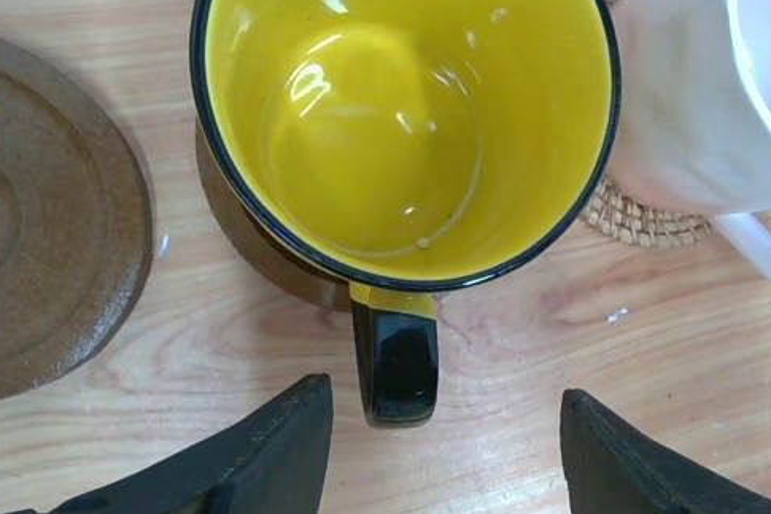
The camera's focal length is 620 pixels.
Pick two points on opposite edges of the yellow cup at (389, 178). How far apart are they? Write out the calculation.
Real size ≈ 7.6 cm
Opposite edges: (226, 178), (596, 178)
Size in pixels = 596 − 226 = 370 px
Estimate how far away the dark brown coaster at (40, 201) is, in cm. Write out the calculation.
Real size ≈ 9.6 cm
Opposite edges: (40, 59), (40, 384)
Size in pixels = 384 − 59 = 325 px
Depth = focal length × real size / size in pixels = 620 × 9.6 / 325 = 18.3 cm
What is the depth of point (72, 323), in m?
0.19
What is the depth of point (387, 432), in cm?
22.3
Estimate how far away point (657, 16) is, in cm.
16.5
